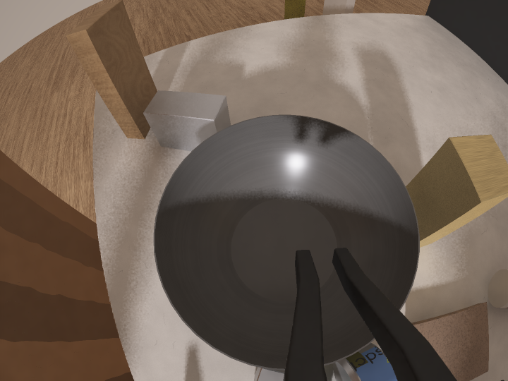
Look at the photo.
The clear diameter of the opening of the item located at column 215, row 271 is 20.6 centimetres.
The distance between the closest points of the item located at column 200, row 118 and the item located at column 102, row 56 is 3.1 centimetres.
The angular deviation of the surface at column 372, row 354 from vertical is 28°.
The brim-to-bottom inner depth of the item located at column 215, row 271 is 7.5 centimetres.
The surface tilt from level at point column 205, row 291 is 50°.
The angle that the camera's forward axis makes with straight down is 27°.
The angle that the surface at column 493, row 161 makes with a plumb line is 90°.
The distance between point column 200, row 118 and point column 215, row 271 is 15.2 centimetres.
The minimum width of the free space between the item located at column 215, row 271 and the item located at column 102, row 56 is 13.4 centimetres.
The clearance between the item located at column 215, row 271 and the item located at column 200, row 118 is 3.1 centimetres.
